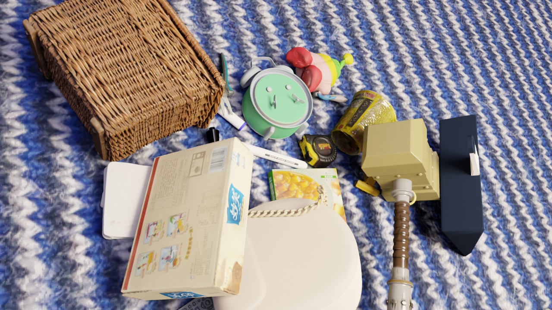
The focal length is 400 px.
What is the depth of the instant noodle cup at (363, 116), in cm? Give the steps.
Edges: (334, 143), (385, 98)
Actual size ≈ 13.4 cm
Size in the image = √((385 − 334)² + (143 − 98)²) = 68 px
Depth = focal length × actual size ÷ size in the image = 400 × 13.4 ÷ 68 = 78.8 cm
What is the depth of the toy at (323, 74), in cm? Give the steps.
Edges: (287, 52), (352, 63)
Actual size ≈ 13.3 cm
Size in the image = √((352 − 287)² + (63 − 52)²) = 66 px
Depth = focal length × actual size ÷ size in the image = 400 × 13.3 ÷ 66 = 80.6 cm
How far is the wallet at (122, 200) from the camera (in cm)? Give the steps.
Edges: (128, 162), (117, 238)
Actual size ≈ 11.5 cm
Size in the image = √((128 − 117)² + (238 − 162)²) = 77 px
Depth = focal length × actual size ÷ size in the image = 400 × 11.5 ÷ 77 = 59.7 cm
